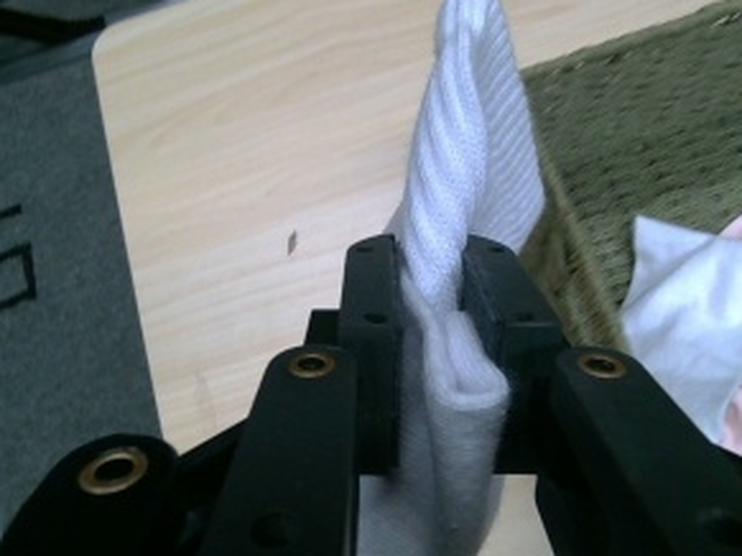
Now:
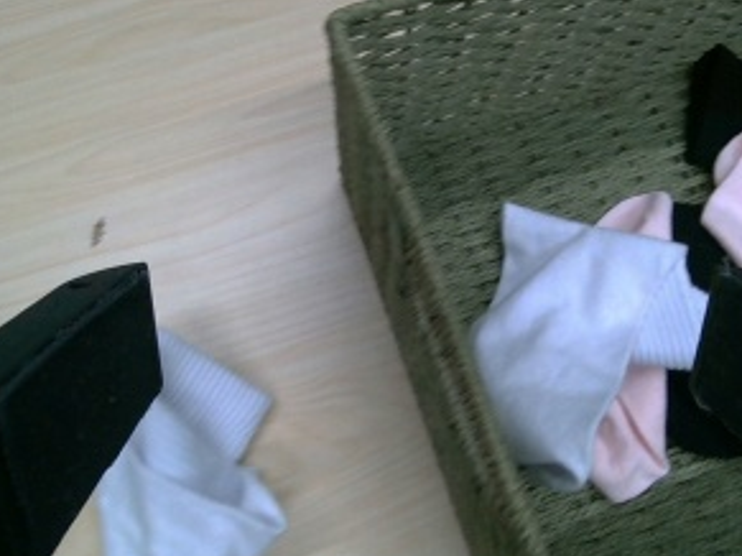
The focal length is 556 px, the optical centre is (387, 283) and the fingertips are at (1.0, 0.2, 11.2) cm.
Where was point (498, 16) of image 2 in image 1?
[640, 65]
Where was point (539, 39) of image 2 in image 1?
[672, 78]
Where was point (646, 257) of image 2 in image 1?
out of view
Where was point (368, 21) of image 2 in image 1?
[535, 81]
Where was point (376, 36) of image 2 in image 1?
[539, 90]
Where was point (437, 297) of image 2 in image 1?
[599, 298]
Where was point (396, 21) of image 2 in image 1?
[557, 78]
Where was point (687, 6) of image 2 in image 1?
out of view
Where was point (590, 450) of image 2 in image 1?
[719, 425]
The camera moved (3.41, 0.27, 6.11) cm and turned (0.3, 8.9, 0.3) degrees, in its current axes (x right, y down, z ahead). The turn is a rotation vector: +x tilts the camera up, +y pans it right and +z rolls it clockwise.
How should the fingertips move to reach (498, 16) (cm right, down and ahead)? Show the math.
In image 1: (640, 65)
Lens distortion: small
Corrected for the turn = (640, 65) rotated by (-0.3, -8.9, -0.3) degrees = (540, 79)
Shift in y = 79 - 16 = 63 px
Pixels from centre = 79 - 283 = -204 px
Depth = (focal length * move down - pixels from centre * move ahead) / shift = (556 * 0.27 - (-204) * 6.11) / 63 = (150.12 - (-1246.44)) / 63 = 1396.56 / 63 = 22.2 cm
Right of the camera: about 4.5 cm
Down from the camera: about -10.8 cm
Offset = (right, down, depth) - fingertips = (4.5, -10.8, 22.2) - (1.0, 0.2, 11.2) = (3.5, -11.0, 11.0) cm
Would the fingertips close on that exact spot? no
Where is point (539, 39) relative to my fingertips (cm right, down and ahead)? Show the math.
In image 1: (672, 78)
Lens distortion: small
Corrected for the turn = (672, 78) rotated by (-0.3, -8.9, -0.3) degrees = (569, 93)
Shift in y = 93 - 39 = 54 px
Pixels from centre = 93 - 283 = -190 px
Depth = (focal length * move down - pixels from centre * move ahead) / shift = (556 * 0.27 - (-190) * 6.11) / 54 = (150.12 - (-1160.9)) / 54 = 1311.02 / 54 = 24.3 cm
Right of the camera = (x - centre x) * depth / focal length = (539 - 387) * 24.3 / 556 = 6.6 cm
Down from the camera = (y - centre y) * depth / focal length = (39 - 283) * 24.3 / 556 = -10.7 cm
Offset = (right, down, depth) - fingertips = (6.6, -10.7, 24.3) - (1.0, 0.2, 11.2) = (5.6, -10.9, 13.1) cm
Would the fingertips close on that exact spot? no
